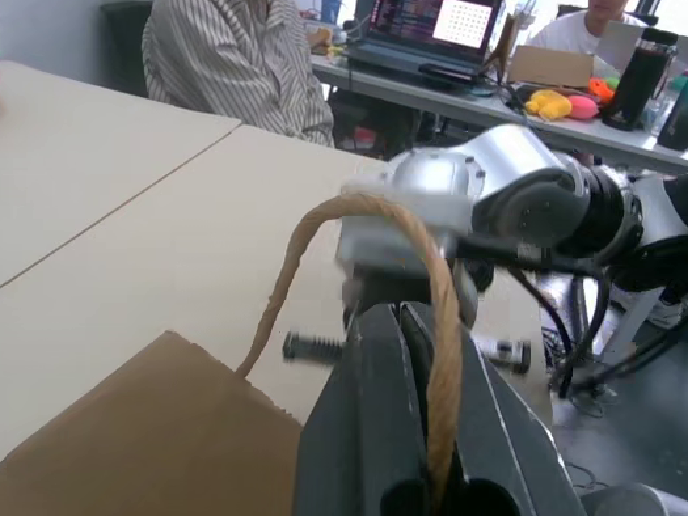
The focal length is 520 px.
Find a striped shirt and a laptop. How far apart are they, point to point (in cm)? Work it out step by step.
Striped shirt: at (224, 46), depth ~ 102.3 cm
Laptop: at (434, 17), depth ~ 131.6 cm
Gap across the image ~ 51.9 cm
Depth gap = 131.6 - 102.3 = 29.3 cm
Total distance = sqrt(gap across the image**2 + depth gap**2) = sqrt(51.9**2 + 29.3**2) = 59.6 cm
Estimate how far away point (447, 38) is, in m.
1.321
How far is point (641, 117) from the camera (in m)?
1.095
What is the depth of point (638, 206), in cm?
34.1
